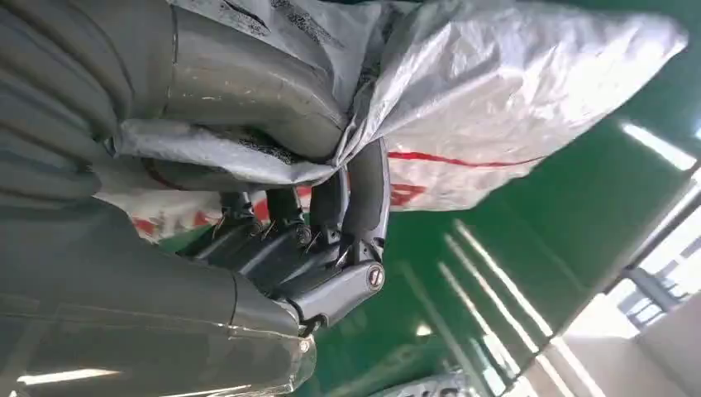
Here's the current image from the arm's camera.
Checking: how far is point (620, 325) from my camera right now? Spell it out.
twelve feet
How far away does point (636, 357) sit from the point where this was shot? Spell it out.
eleven feet
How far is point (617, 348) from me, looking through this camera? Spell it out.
eleven feet
